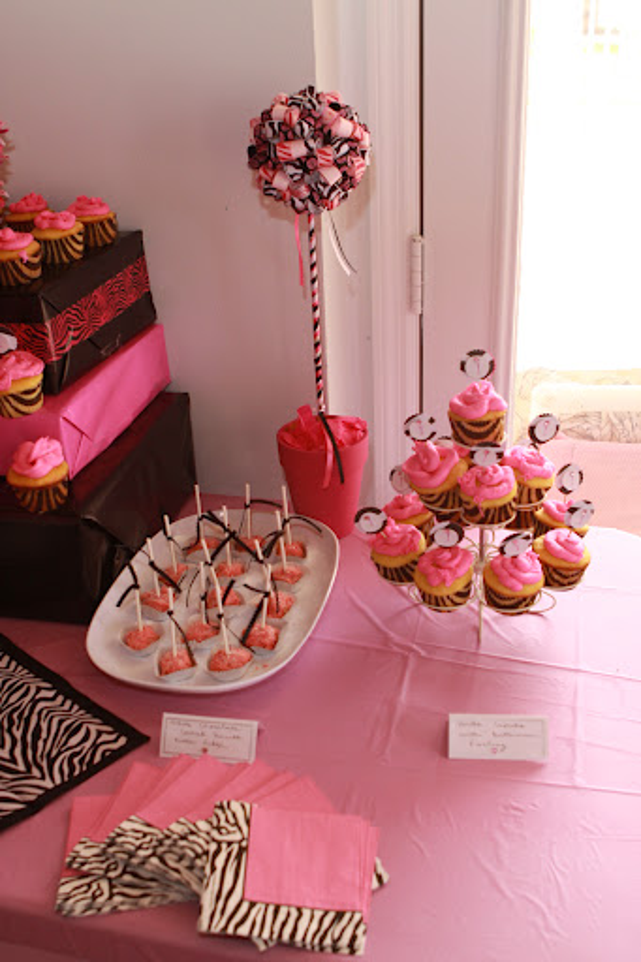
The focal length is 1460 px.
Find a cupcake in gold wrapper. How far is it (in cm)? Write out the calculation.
Position in the image: (40, 476)
Edges: (38, 438), (42, 513)
Apparent size = sqrt((42 - 38)^2 + (513 - 438)^2) = 75 px
True size: about 8.6 cm
Depth = focal length * true size / apparent size = 1460 * 8.6 / 75 = 167.4 cm
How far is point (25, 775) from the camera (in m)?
1.531
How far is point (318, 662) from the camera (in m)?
1.660
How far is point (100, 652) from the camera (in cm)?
165.5
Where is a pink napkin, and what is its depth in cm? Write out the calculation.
Position in the image: (311, 859)
Edges: (249, 850), (373, 868)
Apparent size = sqrt((373 - 249)^2 + (868 - 850)^2) = 125 px
True size: about 11.9 cm
Depth = focal length * true size / apparent size = 1460 * 11.9 / 125 = 139.0 cm
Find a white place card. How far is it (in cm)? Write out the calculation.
Position in the image: (499, 737)
Edges: (450, 735), (546, 737)
Apparent size = sqrt((546 - 450)^2 + (737 - 735)^2) = 96 px
True size: about 10.1 cm
Depth = focal length * true size / apparent size = 1460 * 10.1 / 96 = 153.6 cm
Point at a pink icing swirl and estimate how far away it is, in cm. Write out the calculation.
Position in the image: (444, 564)
Edges: (418, 570), (472, 558)
Apparent size = sqrt((472 - 418)^2 + (570 - 558)^2) = 55 px
True size: about 6.1 cm
Depth = focal length * true size / apparent size = 1460 * 6.1 / 55 = 161.9 cm
